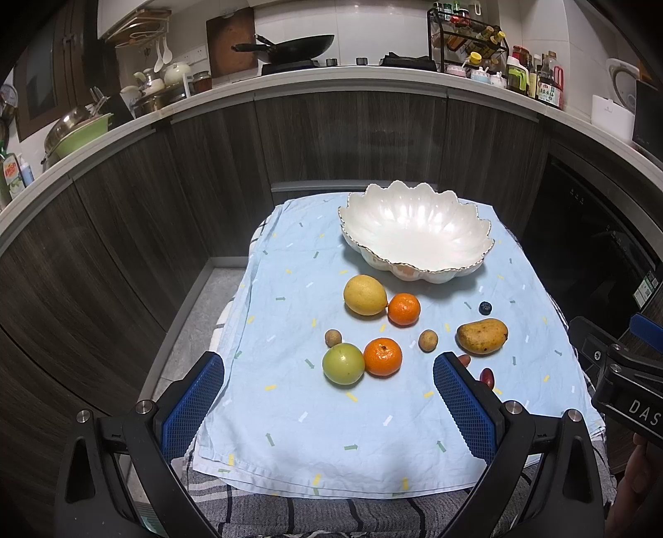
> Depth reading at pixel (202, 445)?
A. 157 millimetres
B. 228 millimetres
B
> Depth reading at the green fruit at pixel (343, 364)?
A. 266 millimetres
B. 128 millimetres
A
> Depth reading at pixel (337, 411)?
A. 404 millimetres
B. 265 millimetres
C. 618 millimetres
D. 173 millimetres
B
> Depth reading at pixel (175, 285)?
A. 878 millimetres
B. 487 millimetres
A
